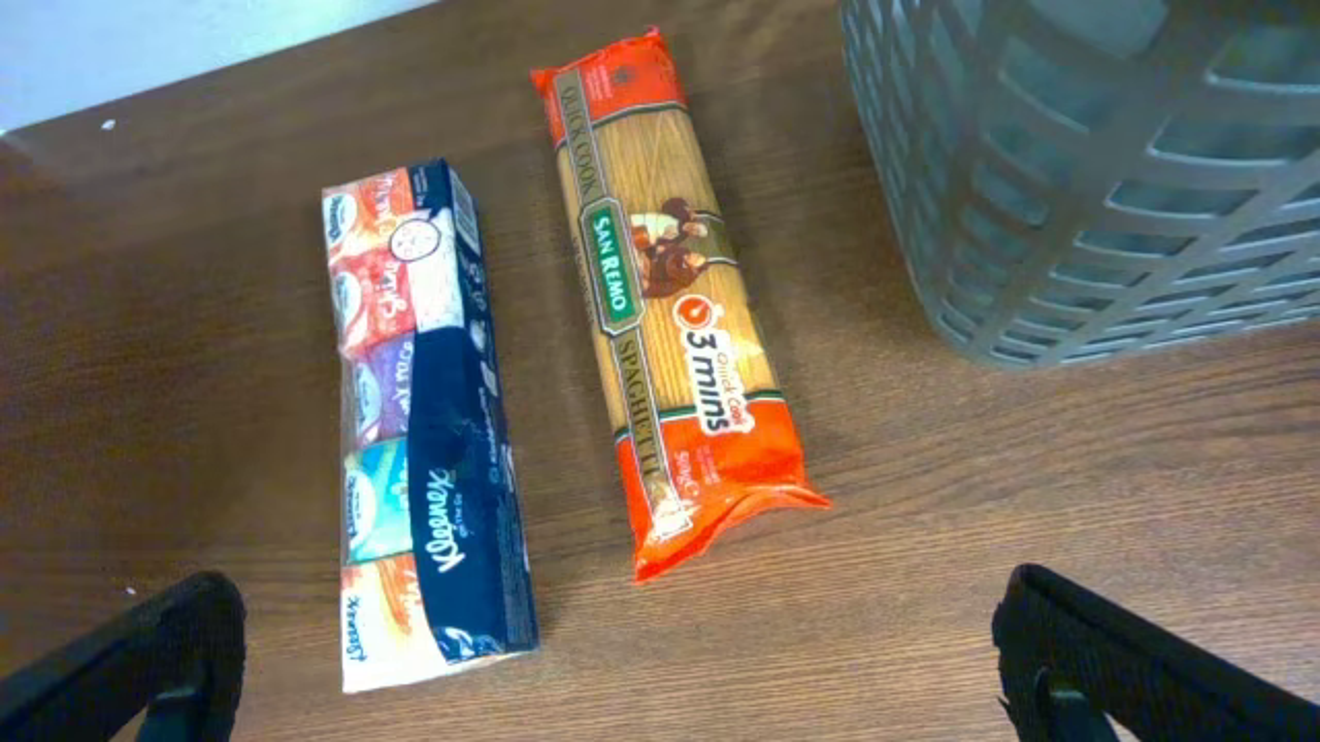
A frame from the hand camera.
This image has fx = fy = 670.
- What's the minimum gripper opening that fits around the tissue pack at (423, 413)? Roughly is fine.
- Approx. 8 centimetres
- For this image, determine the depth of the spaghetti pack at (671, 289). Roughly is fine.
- Approx. 33 centimetres
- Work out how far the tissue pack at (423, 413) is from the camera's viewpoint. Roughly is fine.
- Approx. 31 centimetres
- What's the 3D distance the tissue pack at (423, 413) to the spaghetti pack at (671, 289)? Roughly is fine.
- Approx. 13 centimetres
